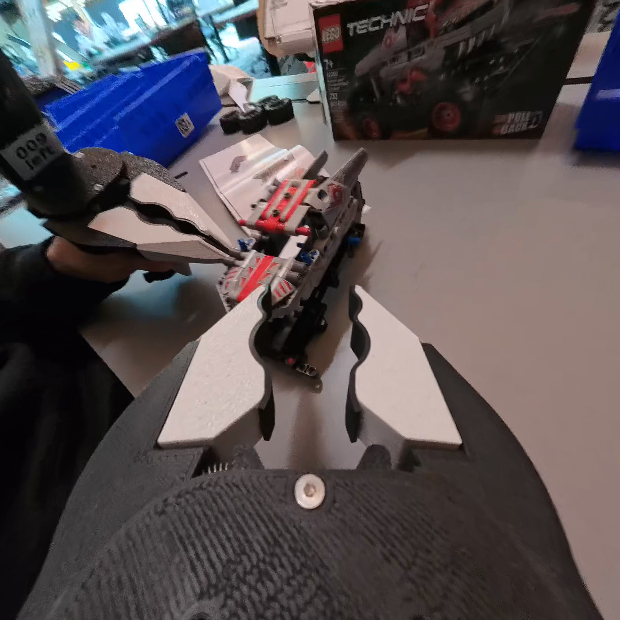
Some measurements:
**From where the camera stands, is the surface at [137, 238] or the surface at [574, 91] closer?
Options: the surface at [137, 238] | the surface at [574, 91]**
the surface at [137, 238]

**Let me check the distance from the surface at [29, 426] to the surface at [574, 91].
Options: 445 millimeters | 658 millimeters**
658 millimeters

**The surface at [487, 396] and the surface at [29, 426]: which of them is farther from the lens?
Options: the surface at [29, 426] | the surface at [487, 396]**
the surface at [29, 426]

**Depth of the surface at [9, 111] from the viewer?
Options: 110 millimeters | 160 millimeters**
160 millimeters

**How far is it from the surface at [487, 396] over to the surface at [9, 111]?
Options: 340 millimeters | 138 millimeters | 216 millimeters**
340 millimeters

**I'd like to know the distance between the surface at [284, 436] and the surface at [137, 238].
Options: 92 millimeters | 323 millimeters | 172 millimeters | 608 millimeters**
172 millimeters

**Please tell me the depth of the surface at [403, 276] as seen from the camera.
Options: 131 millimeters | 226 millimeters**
226 millimeters

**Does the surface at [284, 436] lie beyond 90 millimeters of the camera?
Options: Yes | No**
Yes

